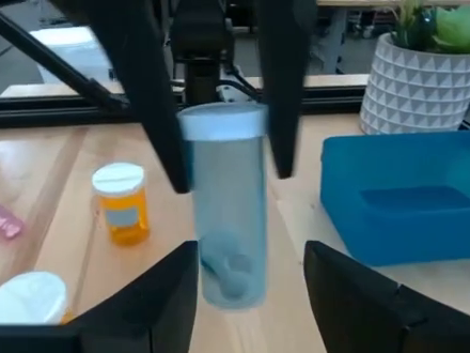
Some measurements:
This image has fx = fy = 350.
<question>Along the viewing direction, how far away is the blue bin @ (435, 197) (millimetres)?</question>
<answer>Depth: 382 mm.</answer>
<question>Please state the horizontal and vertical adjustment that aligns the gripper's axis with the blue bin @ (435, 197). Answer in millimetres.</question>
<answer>Shift 231 mm right and 82 mm down.</answer>
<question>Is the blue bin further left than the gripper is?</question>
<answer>No</answer>
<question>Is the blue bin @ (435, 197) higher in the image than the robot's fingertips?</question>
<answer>Yes.</answer>
